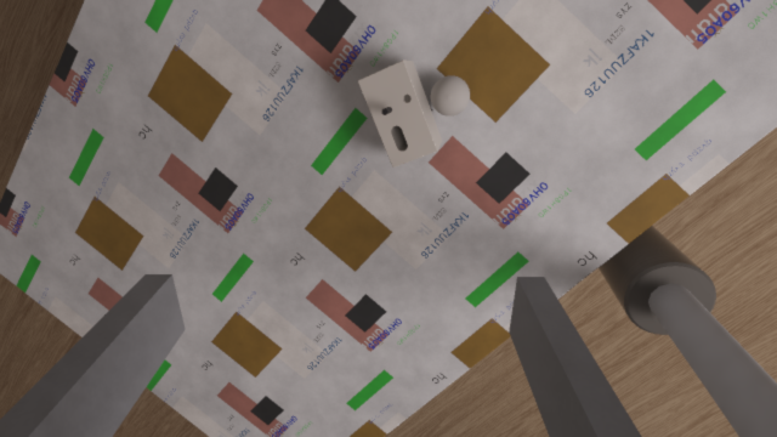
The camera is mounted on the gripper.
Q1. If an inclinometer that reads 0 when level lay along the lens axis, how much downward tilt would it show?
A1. 68°

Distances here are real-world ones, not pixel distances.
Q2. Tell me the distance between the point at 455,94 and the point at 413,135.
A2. 6 centimetres

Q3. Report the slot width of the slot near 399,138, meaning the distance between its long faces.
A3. 1 centimetre

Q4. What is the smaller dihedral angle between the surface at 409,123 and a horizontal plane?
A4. 0°

